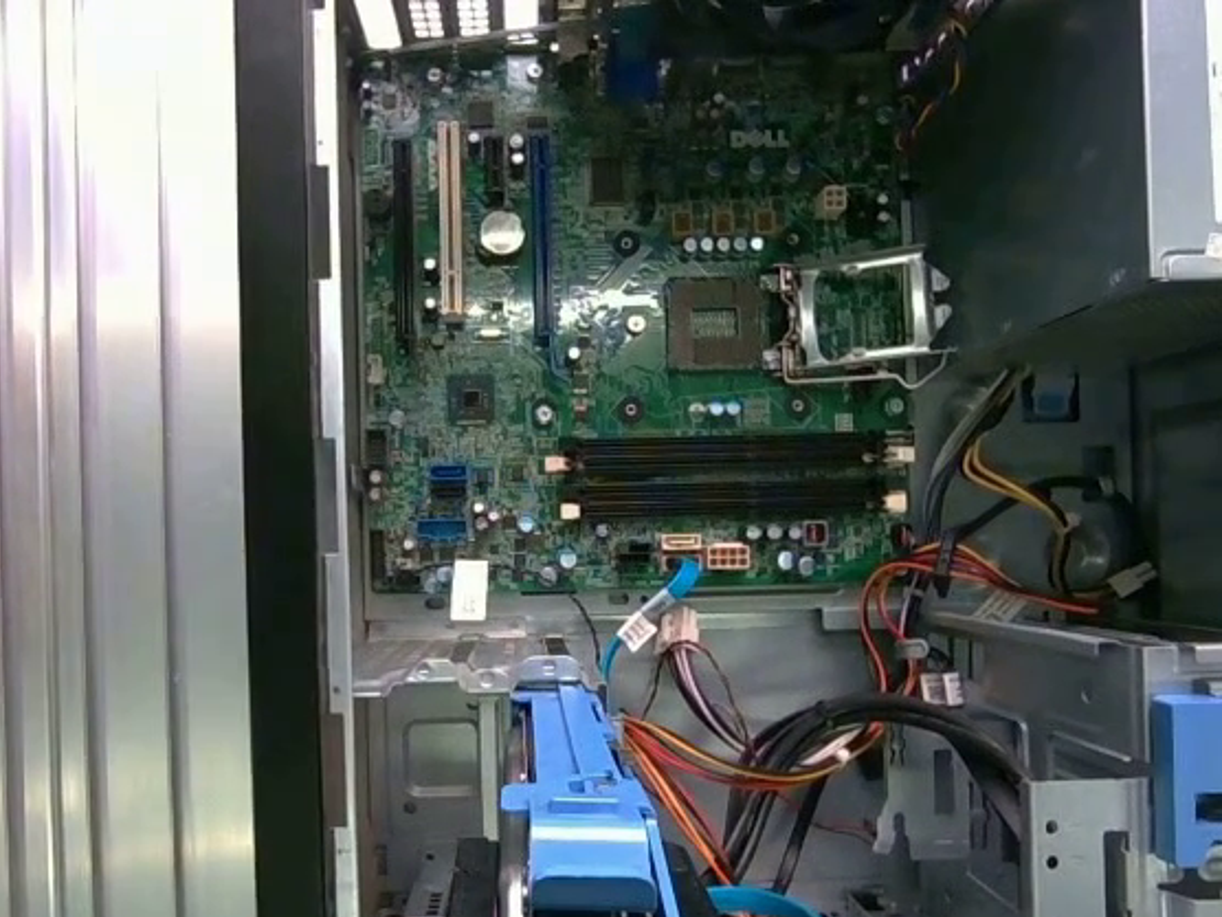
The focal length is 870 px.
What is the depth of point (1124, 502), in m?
0.391
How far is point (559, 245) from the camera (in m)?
0.389
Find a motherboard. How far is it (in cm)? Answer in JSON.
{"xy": [590, 418], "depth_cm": 38.9}
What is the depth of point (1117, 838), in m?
0.243
